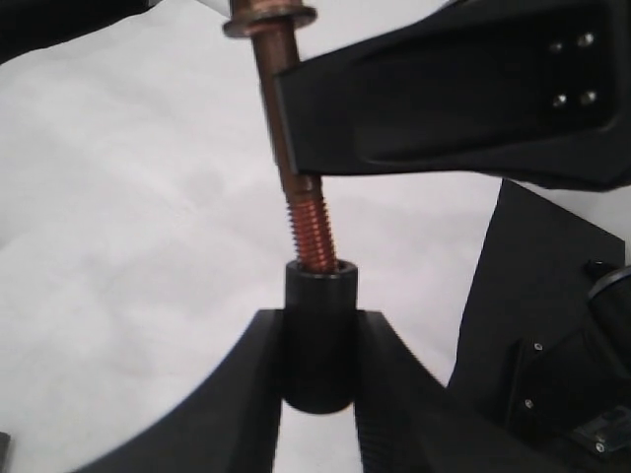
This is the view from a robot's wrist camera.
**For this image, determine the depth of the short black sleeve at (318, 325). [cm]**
10.7 cm

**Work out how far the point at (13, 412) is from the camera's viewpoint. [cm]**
33.9 cm

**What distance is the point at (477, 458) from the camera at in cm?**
6.1 cm

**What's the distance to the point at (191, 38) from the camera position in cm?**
71.4 cm

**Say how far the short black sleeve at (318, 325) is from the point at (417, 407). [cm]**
3.5 cm

